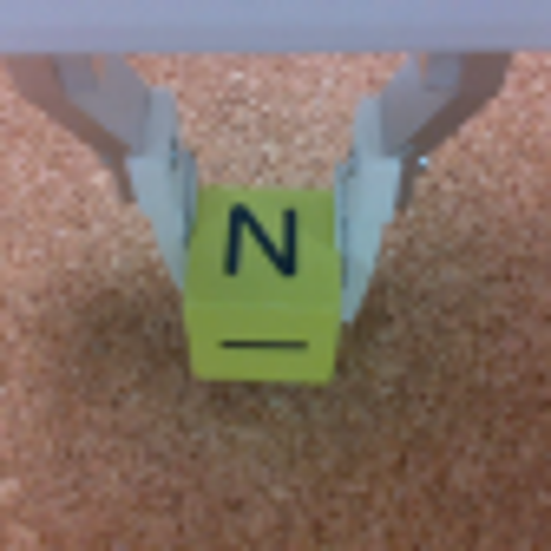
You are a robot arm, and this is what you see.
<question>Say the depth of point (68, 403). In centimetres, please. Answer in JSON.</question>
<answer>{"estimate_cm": 17.9}</answer>
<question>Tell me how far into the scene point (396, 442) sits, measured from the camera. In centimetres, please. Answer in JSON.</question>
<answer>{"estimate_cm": 16.4}</answer>
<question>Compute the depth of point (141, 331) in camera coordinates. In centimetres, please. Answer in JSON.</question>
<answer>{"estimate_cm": 18.8}</answer>
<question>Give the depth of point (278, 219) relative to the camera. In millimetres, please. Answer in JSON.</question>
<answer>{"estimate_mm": 165}</answer>
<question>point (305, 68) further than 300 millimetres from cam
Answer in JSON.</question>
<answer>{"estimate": false}</answer>
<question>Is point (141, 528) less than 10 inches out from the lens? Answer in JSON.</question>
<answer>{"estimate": true}</answer>
